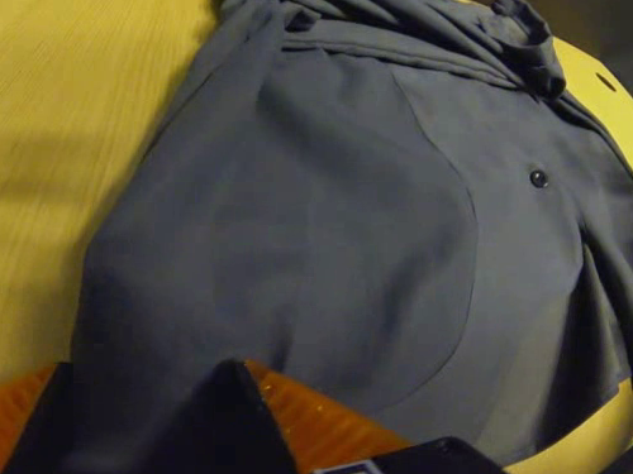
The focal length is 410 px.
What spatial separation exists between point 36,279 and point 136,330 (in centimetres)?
6.3

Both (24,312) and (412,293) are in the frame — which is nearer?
(24,312)

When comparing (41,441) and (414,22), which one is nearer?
(41,441)

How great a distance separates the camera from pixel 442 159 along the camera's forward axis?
0.264 meters

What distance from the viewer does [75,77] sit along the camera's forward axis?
0.227 meters

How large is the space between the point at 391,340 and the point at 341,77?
22.1cm

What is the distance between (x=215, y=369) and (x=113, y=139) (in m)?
0.161

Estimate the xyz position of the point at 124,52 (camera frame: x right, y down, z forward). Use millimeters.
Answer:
(-138, -164, 256)

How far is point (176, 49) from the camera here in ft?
0.896

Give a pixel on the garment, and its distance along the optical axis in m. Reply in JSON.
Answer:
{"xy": [344, 218], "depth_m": 0.214}

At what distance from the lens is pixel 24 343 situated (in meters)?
0.134

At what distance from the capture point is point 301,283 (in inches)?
7.20

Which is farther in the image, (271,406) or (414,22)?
(414,22)

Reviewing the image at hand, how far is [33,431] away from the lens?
7.7cm

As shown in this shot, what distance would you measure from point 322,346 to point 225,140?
0.130 metres

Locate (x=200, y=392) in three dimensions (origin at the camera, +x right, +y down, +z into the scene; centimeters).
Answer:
(-3.8, 6.7, 13.9)

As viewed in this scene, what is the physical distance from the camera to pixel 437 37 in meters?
0.350

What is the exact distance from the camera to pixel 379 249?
20.9 cm
